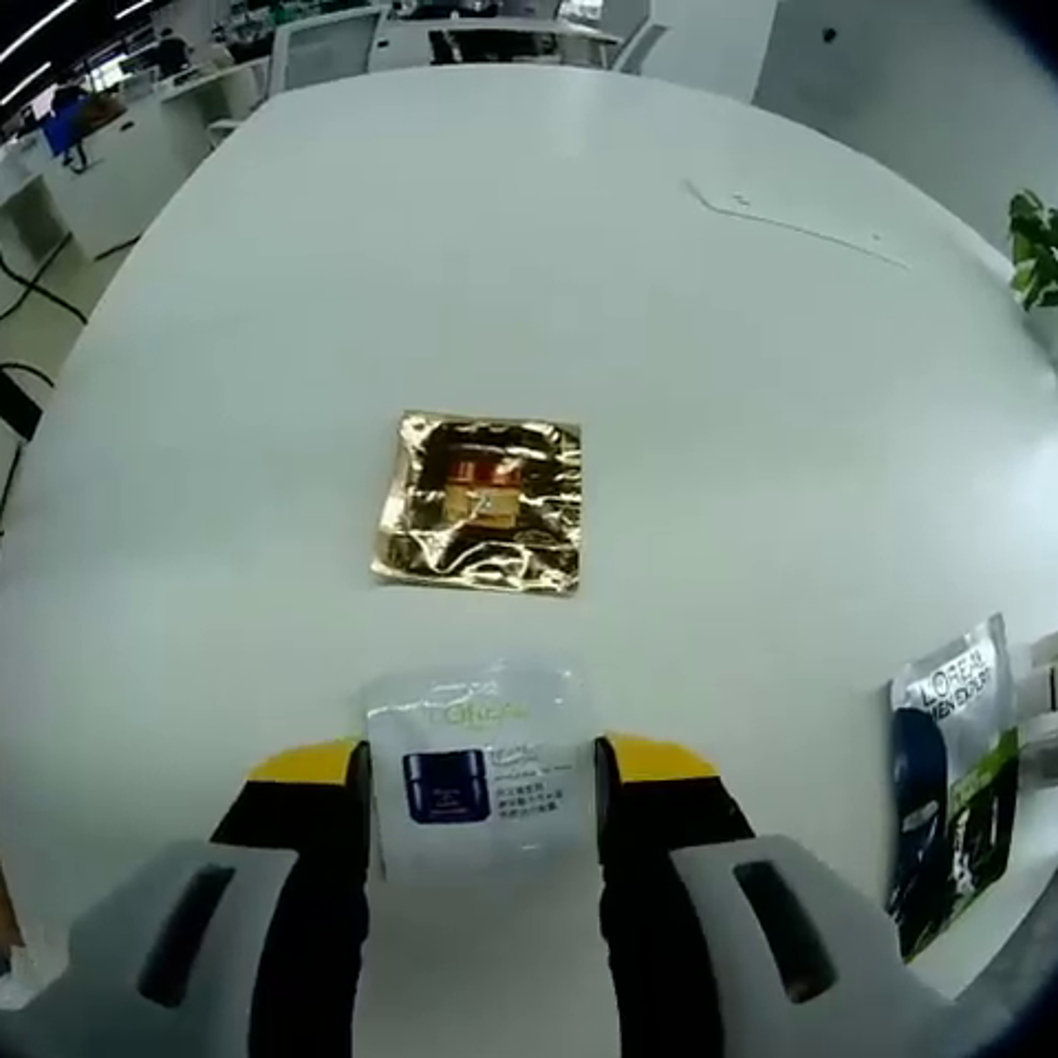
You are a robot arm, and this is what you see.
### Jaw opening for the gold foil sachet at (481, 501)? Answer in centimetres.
6.4

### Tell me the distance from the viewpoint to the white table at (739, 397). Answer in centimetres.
17.1

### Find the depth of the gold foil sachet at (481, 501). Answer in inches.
5.9

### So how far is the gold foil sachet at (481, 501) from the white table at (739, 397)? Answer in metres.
0.121

